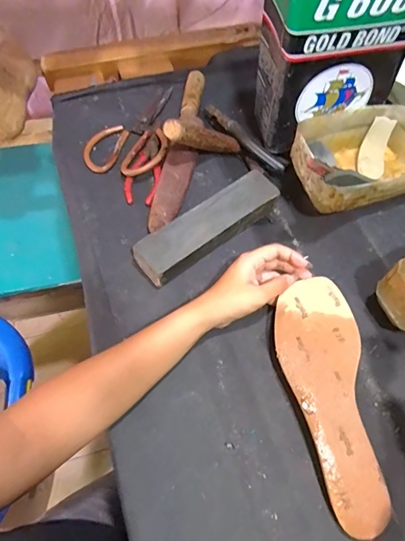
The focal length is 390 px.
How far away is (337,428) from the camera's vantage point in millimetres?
363

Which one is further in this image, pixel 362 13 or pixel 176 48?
pixel 176 48

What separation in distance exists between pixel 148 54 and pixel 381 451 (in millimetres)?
664

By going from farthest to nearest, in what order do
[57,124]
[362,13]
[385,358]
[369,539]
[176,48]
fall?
1. [176,48]
2. [57,124]
3. [385,358]
4. [362,13]
5. [369,539]

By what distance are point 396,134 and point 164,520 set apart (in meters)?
0.55

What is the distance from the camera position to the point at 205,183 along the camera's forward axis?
21.72 inches

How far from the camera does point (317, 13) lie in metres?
0.39

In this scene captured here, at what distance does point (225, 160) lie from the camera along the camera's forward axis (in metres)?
0.58

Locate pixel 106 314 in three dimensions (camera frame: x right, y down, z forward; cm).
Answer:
(-10.5, 4.8, 43.9)

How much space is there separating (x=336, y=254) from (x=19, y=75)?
0.55 m

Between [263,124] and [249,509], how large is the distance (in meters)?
0.47

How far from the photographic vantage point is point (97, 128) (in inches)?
22.80

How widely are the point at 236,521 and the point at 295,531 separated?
54 millimetres

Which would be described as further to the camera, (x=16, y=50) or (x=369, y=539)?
(x=16, y=50)

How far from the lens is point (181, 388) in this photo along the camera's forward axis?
0.41 m

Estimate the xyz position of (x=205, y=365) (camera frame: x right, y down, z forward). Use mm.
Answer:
(5, 102, 424)

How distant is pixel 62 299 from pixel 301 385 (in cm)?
86.2

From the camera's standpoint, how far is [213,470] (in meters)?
0.38

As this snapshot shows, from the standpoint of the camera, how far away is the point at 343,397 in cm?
37.5

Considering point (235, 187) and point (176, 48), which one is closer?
point (235, 187)

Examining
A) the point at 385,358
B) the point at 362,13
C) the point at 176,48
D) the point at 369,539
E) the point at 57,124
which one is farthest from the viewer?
the point at 176,48

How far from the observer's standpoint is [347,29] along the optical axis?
40.8 cm

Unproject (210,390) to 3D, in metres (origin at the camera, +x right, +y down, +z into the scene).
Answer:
(0.009, 0.124, 0.412)
